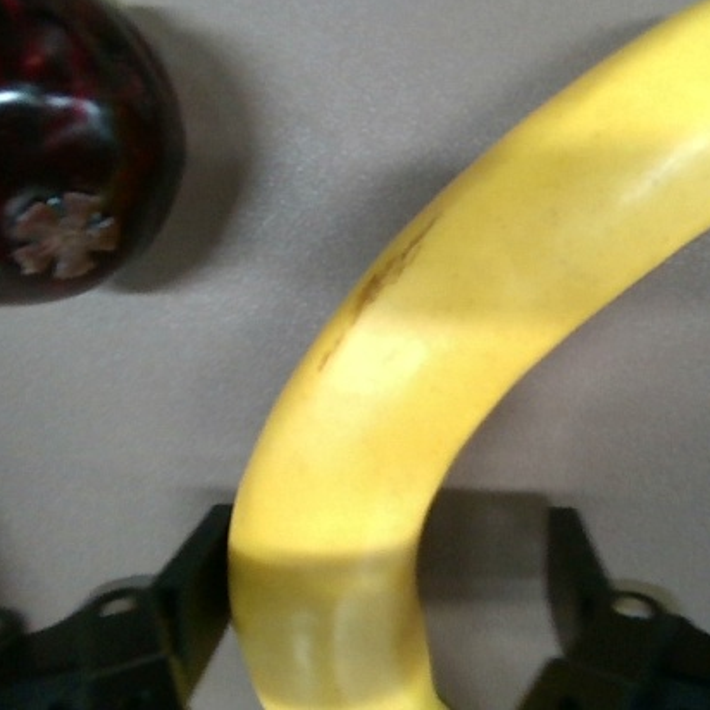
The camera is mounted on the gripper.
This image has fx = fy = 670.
To line up the gripper with the dark glossy round fruit at pixel (x=9, y=142), which way, left or right, should the gripper be moved in the camera's view?
left
Suppose a toy car drives from the yellow banana at pixel (x=569, y=245) straight to the photo's left side. Does it have to cross the middle of the photo?
yes
To grab the yellow banana at pixel (x=569, y=245) from the side while staying clear of the dark glossy round fruit at pixel (x=9, y=142), approach from its right or left side, camera's view?
right
